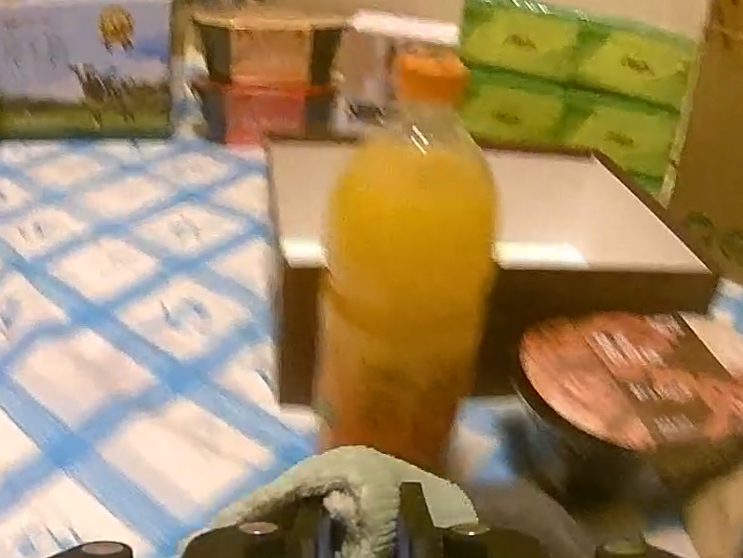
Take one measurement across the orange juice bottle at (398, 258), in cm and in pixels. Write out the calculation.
Physical span ≈ 8.4 cm
Edges: (325, 253), (494, 265)
Span in the image = √((494 − 325)² + (265 − 253)²) = 169 px
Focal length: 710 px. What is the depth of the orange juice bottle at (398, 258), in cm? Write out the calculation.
Depth = focal length × physical span / span in the image = 710 × 8.4 / 169 = 35.3 cm
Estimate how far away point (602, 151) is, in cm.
69.9
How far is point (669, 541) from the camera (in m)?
0.408
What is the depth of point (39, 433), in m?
0.456
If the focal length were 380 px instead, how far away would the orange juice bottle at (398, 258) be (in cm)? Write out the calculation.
Depth = focal length × physical span / span in the image = 380 × 8.4 / 169 = 18.9 cm
